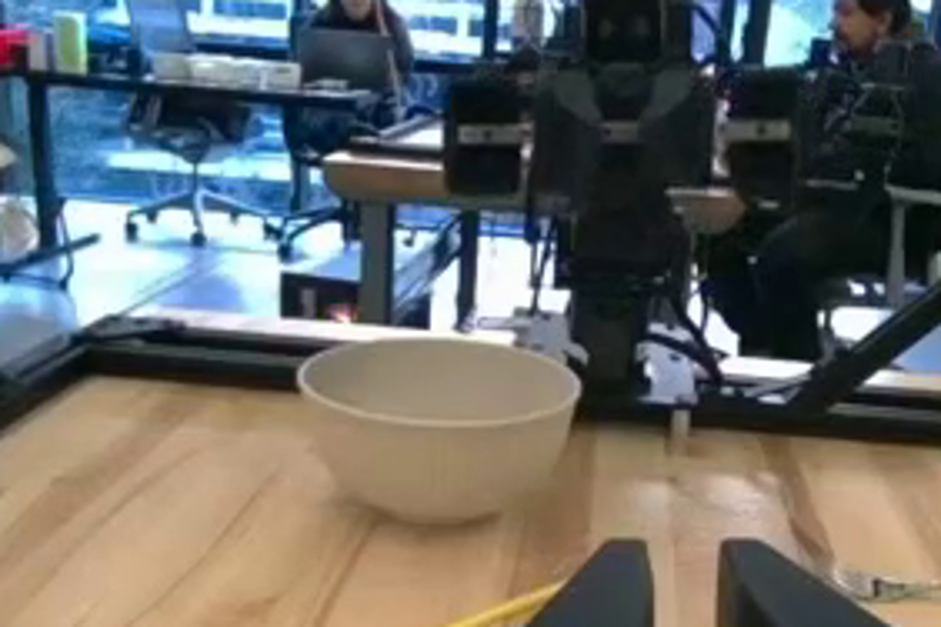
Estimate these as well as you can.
Q1. How broad is the bowl at <438, 451>?
A1. roughly 13.0 cm

Q2. Give me the depth of the bowl at <438, 451>.
A2. roughly 54.2 cm

